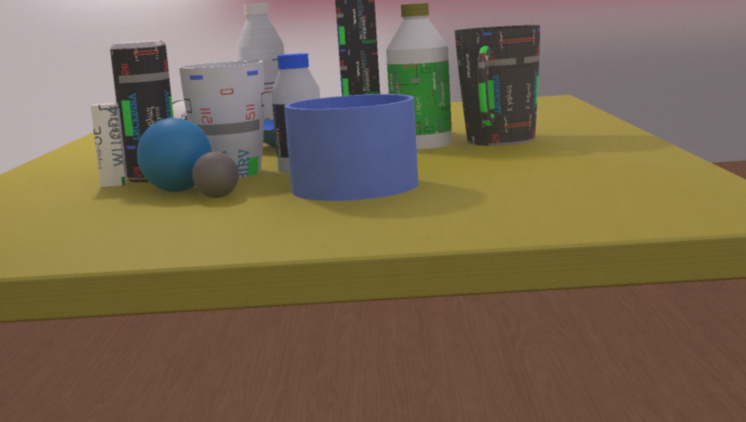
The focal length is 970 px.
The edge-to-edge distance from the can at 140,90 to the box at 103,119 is 0.5 cm.
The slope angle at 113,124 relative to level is 89 degrees.
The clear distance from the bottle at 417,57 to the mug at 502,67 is 0.8 cm.
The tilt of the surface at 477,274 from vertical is 0 degrees.
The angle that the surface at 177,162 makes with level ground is 87 degrees.
